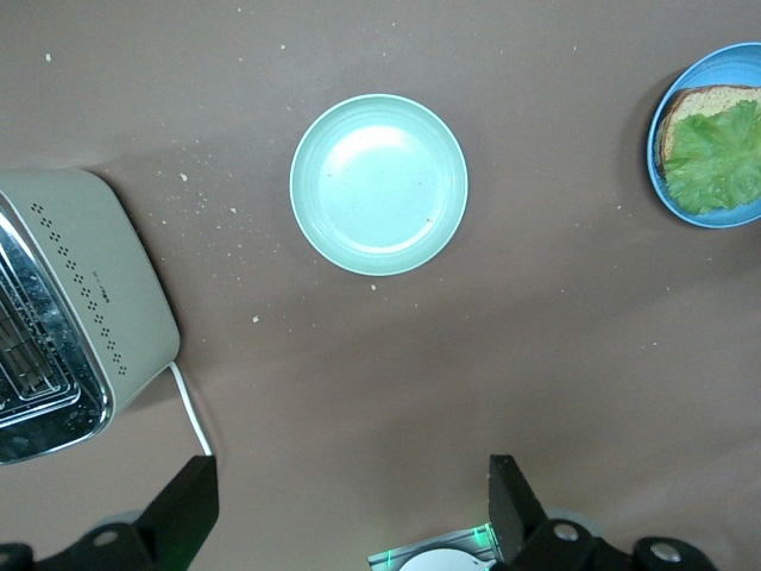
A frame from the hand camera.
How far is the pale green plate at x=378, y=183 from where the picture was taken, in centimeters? About 52.6 cm.
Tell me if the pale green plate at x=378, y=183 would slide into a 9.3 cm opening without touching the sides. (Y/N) N
